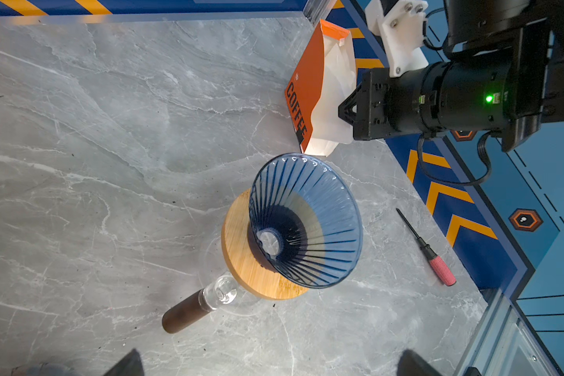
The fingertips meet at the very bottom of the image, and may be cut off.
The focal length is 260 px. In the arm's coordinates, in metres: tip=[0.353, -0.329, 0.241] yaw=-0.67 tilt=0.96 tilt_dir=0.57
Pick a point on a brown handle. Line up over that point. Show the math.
Brown handle: pixel (186, 311)
Where the gripper would land: (179, 352)
Gap right in the picture ≈ -0.008 m (measured in the arm's xy plane; from this camera angle, the point appears right of the landing spot)
Gap up in the picture ≈ 0.032 m
Picture right, in the arm's axes = (cos(yaw), sin(yaw)) = (cos(-0.67), sin(-0.67)) = (0.784, -0.621)
Picture up, in the arm's axes = (-sin(yaw), cos(yaw)) = (0.621, 0.784)
Move = gap right × picture right + gap up × picture up = -0.008 × (0.784, -0.621) + 0.032 × (0.621, 0.784) = (0.014, 0.030) m
Goal = tip + move = (0.353, -0.329) + (0.014, 0.030) = (0.367, -0.299) m
Length of the move = √(0.014² + 0.030²) = 0.033 m
Lined up to begin with (within 0.02 m)? 0.033 ≥ 0.02, so no
